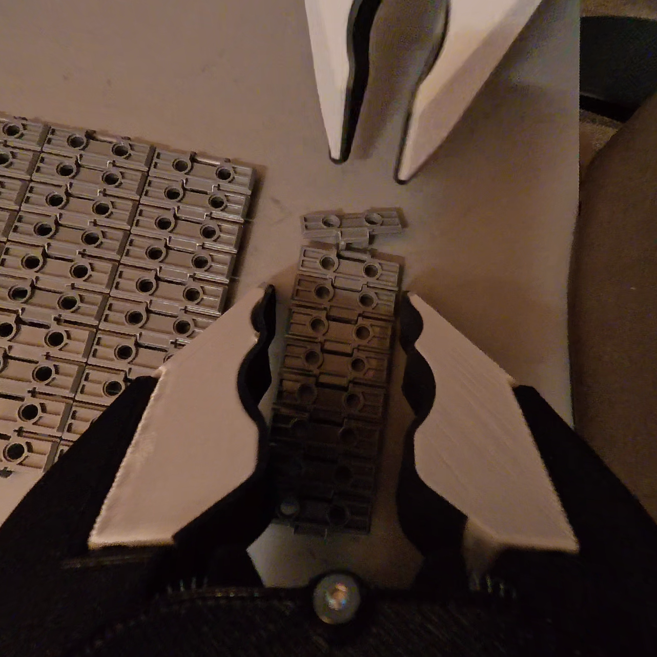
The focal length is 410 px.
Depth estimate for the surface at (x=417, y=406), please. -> 0.107 m
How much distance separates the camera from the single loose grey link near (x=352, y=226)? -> 0.161 m
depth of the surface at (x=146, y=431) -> 0.082 m
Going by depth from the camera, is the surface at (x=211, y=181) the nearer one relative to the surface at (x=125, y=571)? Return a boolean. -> false
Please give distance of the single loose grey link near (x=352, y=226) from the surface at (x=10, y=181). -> 0.123 m
